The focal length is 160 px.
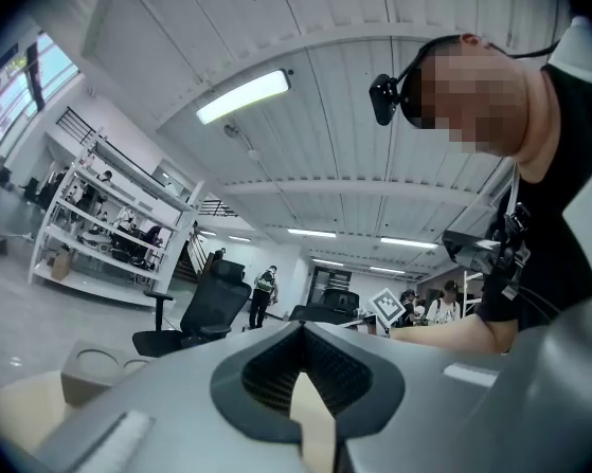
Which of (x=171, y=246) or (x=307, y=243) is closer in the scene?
(x=171, y=246)

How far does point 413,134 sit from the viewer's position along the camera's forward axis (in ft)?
4.556

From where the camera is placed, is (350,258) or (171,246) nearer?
(171,246)

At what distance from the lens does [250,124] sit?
1.910m

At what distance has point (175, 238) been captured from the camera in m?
2.604

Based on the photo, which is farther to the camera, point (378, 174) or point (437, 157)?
point (378, 174)

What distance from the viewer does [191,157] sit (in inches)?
106.69

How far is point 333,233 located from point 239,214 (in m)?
2.511

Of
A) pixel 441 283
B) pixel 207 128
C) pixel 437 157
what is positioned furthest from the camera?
pixel 441 283

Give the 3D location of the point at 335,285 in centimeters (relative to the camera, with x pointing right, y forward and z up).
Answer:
(136.5, 533.1, -170.2)

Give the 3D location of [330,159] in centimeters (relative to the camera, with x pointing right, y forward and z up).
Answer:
(50.0, 216.6, 112.5)

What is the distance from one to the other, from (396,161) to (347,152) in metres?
0.666

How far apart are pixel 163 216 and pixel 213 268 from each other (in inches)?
264.49

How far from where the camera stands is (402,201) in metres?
2.425

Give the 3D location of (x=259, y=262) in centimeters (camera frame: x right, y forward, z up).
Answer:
(-122.0, 529.0, -89.2)

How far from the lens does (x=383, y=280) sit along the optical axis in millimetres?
5037

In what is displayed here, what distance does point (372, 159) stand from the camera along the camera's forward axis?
1927 mm

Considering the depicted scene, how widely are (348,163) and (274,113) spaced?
1.198m

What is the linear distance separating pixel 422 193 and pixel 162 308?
321.0 cm

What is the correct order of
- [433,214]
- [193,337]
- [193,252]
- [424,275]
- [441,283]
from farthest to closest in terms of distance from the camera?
[193,252], [424,275], [441,283], [433,214], [193,337]

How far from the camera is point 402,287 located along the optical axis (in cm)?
483.4

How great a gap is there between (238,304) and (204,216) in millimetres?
5862

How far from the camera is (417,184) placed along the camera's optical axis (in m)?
1.977
